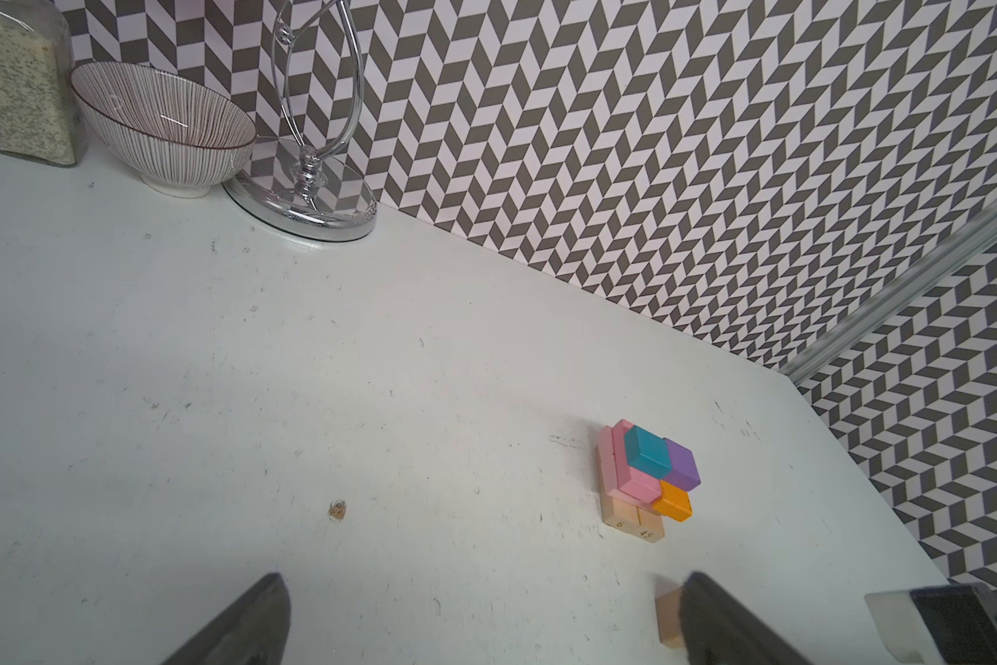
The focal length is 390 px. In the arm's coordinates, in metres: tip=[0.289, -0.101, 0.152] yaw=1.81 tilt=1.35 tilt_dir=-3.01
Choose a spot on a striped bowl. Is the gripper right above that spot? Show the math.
Striped bowl: at (121, 91)
Spot straight below the gripper: below the picture
Gap right in the picture ≈ -0.274 m
Gap up in the picture ≈ 0.340 m
Picture right, in the arm's axes = (cos(yaw), sin(yaw)) = (cos(1.81), sin(1.81)) = (-0.237, 0.972)
Picture up, in the arm's axes = (-sin(yaw), cos(yaw)) = (-0.972, -0.237)
Move = gap right · picture right + gap up · picture up = -0.274 · (-0.237, 0.972) + 0.340 · (-0.972, -0.237) = (-0.266, -0.347) m
Goal = tip + move = (0.289, -0.101) + (-0.266, -0.347) = (0.023, -0.448) m
Distance to move = √((-0.266)² + (-0.347)²) = 0.437 m
Lined up (within 0.02 m)? 0.437 ≥ 0.02, so no
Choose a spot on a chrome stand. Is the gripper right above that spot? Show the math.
Chrome stand: at (298, 186)
Spot straight below the gripper: below the picture
Gap right in the picture ≈ -0.140 m
Gap up in the picture ≈ 0.362 m
Picture right, in the arm's axes = (cos(yaw), sin(yaw)) = (cos(1.81), sin(1.81)) = (-0.237, 0.972)
Picture up, in the arm's axes = (-sin(yaw), cos(yaw)) = (-0.972, -0.237)
Move = gap right · picture right + gap up · picture up = -0.140 · (-0.237, 0.972) + 0.362 · (-0.972, -0.237) = (-0.319, -0.222) m
Goal = tip + move = (0.289, -0.101) + (-0.319, -0.222) = (-0.030, -0.323) m
Distance to move = √((-0.319)² + (-0.222)²) = 0.389 m
Lined up (within 0.02 m)? 0.389 ≥ 0.02, so no
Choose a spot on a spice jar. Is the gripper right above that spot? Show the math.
Spice jar: at (7, 30)
Spot straight below the gripper: below the picture
Gap right in the picture ≈ -0.291 m
Gap up in the picture ≈ 0.274 m
Picture right, in the arm's axes = (cos(yaw), sin(yaw)) = (cos(1.81), sin(1.81)) = (-0.237, 0.972)
Picture up, in the arm's axes = (-sin(yaw), cos(yaw)) = (-0.972, -0.237)
Move = gap right · picture right + gap up · picture up = -0.291 · (-0.237, 0.972) + 0.274 · (-0.972, -0.237) = (-0.197, -0.348) m
Goal = tip + move = (0.289, -0.101) + (-0.197, -0.348) = (0.092, -0.449) m
Distance to move = √((-0.197)² + (-0.348)²) = 0.400 m
Lined up (within 0.02 m)? 0.400 ≥ 0.02, so no
